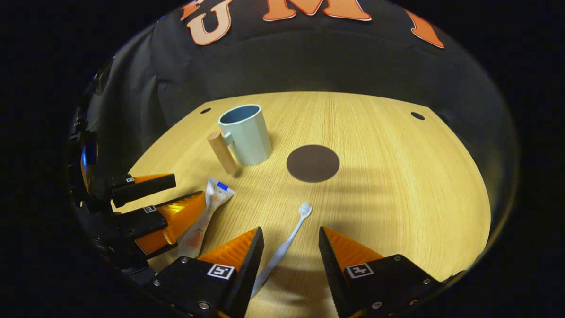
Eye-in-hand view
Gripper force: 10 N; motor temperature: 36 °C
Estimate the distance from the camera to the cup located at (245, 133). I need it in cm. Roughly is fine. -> Depth: 21 centimetres.
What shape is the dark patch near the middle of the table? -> It looks round, like a disc.
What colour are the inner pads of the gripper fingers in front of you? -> They are orange.
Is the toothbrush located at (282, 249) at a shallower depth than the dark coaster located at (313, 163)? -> yes
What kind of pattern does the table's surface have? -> It has a light wood-grain pattern.
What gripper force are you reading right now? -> 10 N
